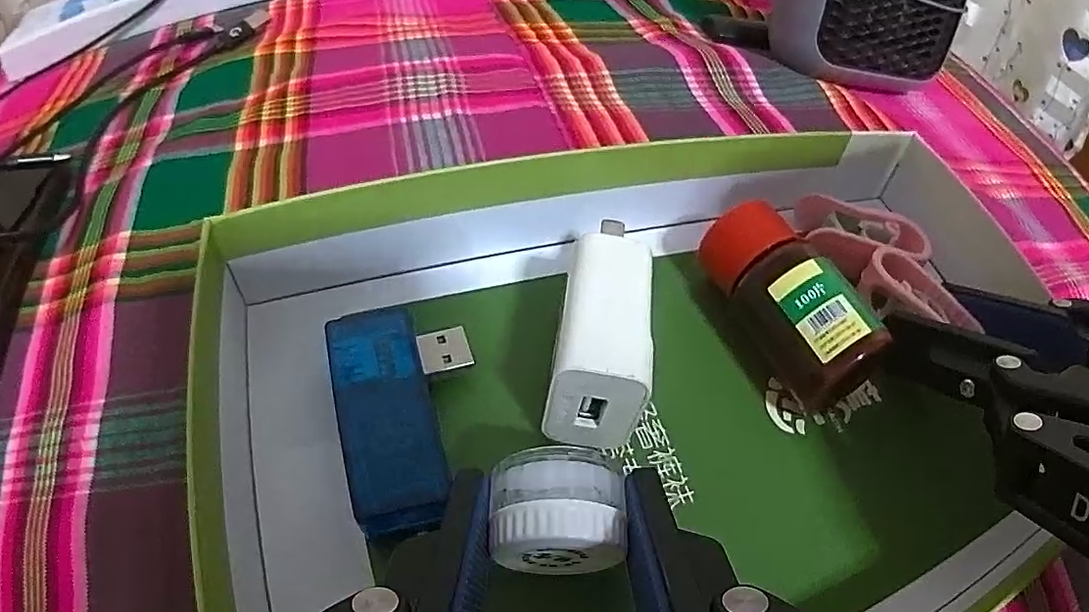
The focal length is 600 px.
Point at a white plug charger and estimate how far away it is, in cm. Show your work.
Pixel: (602, 343)
Endpoints: (558, 333), (653, 349)
Apparent span = sqrt((653 - 558)^2 + (349 - 333)^2) = 96 px
True span ≈ 2.0 cm
Distance from the camera = focal length * true span / apparent span = 600 * 2.0 / 96 = 12.5 cm
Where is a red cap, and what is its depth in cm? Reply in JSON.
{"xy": [743, 241], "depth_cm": 15.5}
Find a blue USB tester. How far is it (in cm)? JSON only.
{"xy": [382, 411], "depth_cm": 12.7}
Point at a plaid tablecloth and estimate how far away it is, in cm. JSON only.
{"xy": [406, 88], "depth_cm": 23.0}
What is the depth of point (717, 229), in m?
0.162
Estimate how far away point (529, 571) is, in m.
0.115
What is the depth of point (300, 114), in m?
0.216
